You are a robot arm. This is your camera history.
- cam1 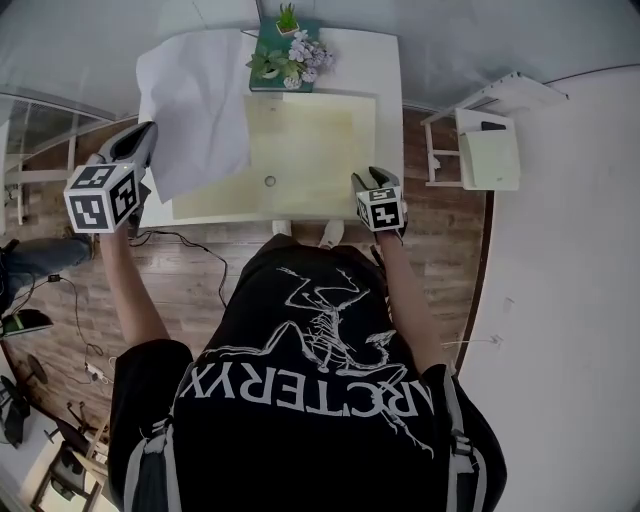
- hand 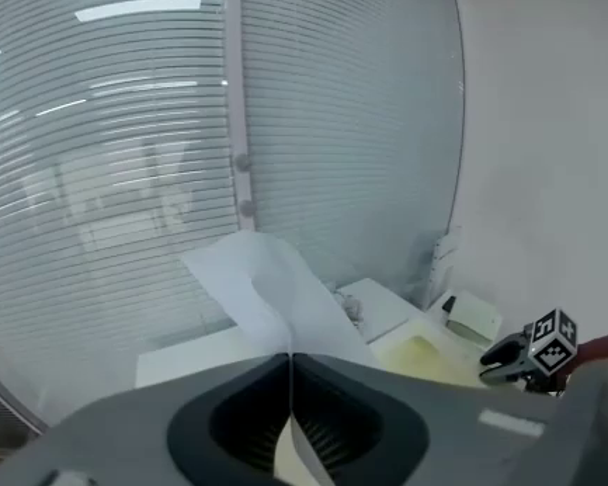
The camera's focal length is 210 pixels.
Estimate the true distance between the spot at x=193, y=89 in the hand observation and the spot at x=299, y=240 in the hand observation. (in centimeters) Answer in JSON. {"result_cm": 47}
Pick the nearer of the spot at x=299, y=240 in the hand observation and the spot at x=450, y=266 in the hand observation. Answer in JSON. {"result": "spot at x=299, y=240 in the hand observation"}
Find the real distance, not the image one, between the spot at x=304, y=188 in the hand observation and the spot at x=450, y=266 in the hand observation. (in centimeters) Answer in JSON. {"result_cm": 112}
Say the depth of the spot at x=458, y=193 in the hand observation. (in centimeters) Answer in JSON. {"result_cm": 106}
